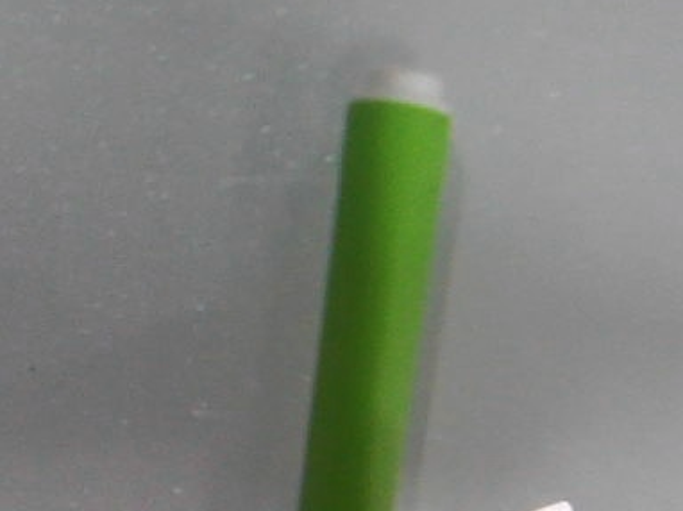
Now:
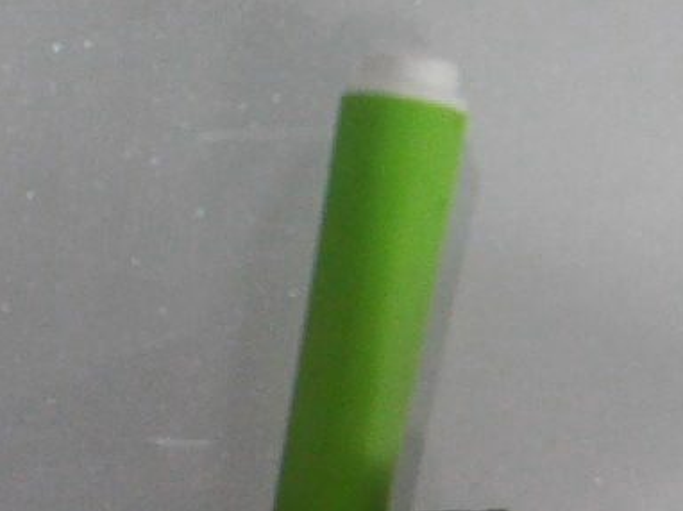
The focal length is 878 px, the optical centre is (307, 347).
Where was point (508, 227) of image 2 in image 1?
[488, 224]
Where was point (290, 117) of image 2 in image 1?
[300, 130]
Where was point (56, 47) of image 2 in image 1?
[102, 72]
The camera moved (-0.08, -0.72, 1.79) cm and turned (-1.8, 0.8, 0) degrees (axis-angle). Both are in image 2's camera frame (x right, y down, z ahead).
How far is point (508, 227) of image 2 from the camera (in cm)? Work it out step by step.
Same point in image 1: (488, 224)
Lens distortion: small
With the camera's turn undone = (488, 224) rotated by (1.8, -0.8, 0) degrees = (476, 196)
Disparity in x = 476 − 508 = -32 px
Pixels from centre = 476 − 307 = 169 px
Depth = (focal length × move right − pixels from centre × move ahead) / disparity = (878 × (-0.08) − 169 × 1.79) / (-32) = (-70.24 − 302.51) / (-32) = -372.75 / (-32) = 11.6 cm
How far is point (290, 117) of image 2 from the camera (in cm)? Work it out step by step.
Same point in image 1: (300, 130)
Lens distortion: small
With the camera's turn undone = (300, 130) rotated by (1.8, -0.8, 0) degrees = (288, 100)
Disparity in y = 100 − 117 = -17 px
Pixels from centre = 100 − 347 = -247 px
Depth = (focal length × move down − pixels from centre × move ahead) / disparity = (878 × (-0.72) − (-247) × 1.79) / (-17) = (-632.16 − (-442.13)) / (-17) = -190.03 / (-17) = 11.2 cm
